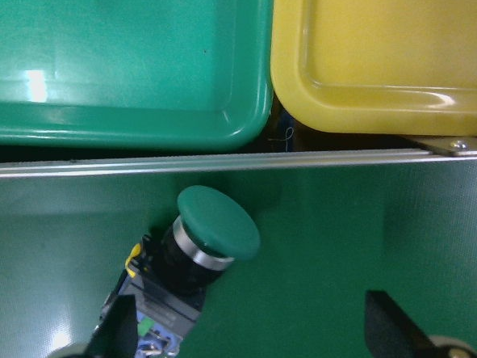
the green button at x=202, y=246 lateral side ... left
